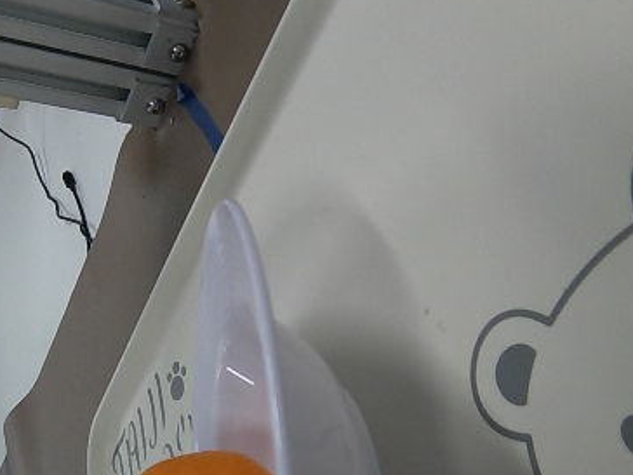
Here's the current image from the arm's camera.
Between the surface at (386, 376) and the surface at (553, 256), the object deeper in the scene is the surface at (386, 376).
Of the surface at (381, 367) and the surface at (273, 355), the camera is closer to the surface at (273, 355).
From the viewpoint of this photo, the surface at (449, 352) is 25.0 cm away.
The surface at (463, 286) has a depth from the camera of 24.9 cm.
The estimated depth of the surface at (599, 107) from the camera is 21.8 cm.
